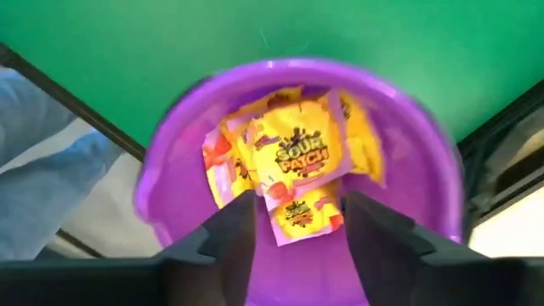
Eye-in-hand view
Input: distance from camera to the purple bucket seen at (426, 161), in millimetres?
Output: 134mm
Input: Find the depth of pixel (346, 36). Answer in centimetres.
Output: 22.9cm
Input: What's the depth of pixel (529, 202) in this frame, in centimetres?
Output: 26.3cm
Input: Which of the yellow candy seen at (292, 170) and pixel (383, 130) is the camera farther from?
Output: the yellow candy seen at (292, 170)
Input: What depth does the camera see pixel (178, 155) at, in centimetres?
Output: 15.8cm
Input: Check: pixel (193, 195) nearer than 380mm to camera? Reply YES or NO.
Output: YES
